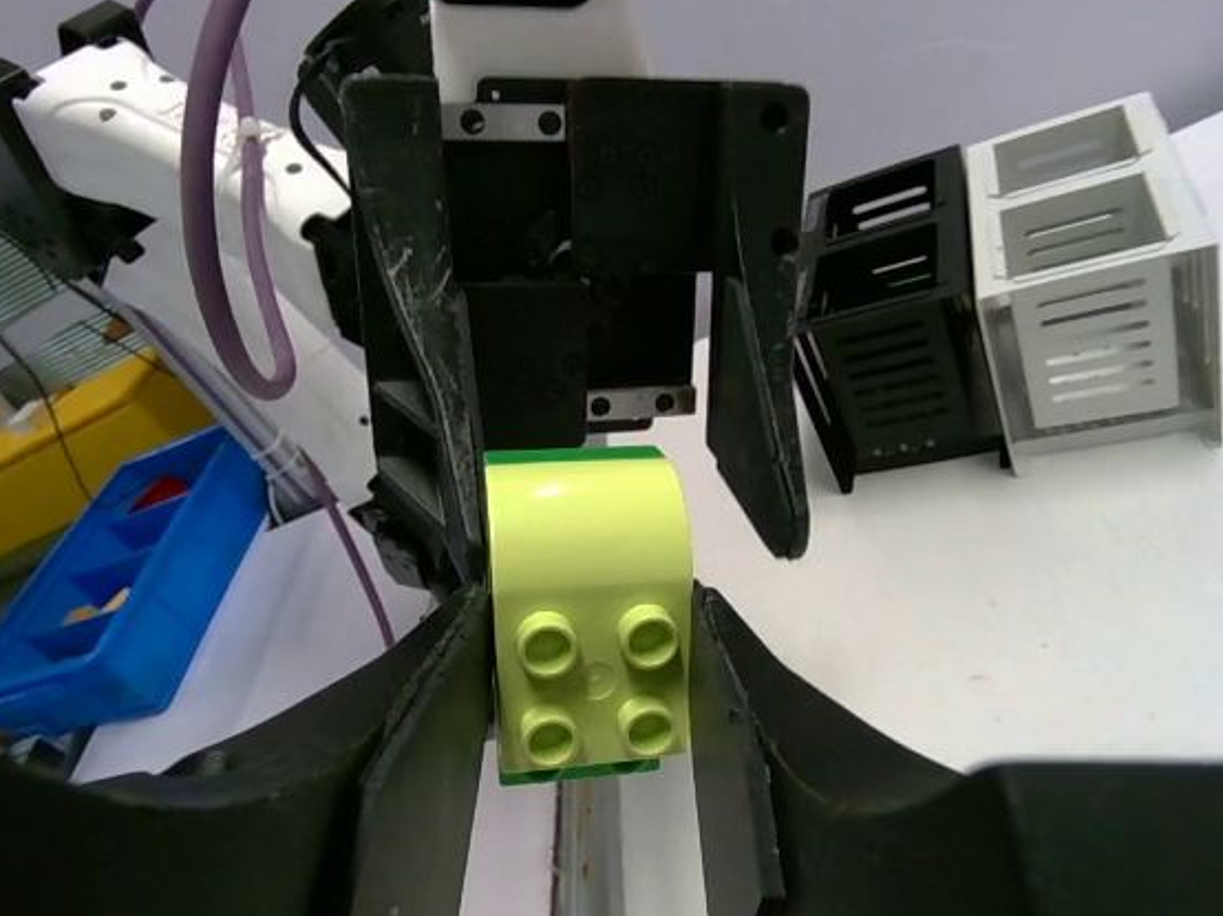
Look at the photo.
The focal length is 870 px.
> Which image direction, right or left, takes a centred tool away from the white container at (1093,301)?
Left
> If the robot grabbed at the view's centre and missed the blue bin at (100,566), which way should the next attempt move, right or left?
Left
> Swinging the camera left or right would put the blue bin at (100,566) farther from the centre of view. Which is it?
Right
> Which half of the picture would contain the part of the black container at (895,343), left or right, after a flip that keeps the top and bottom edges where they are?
Left
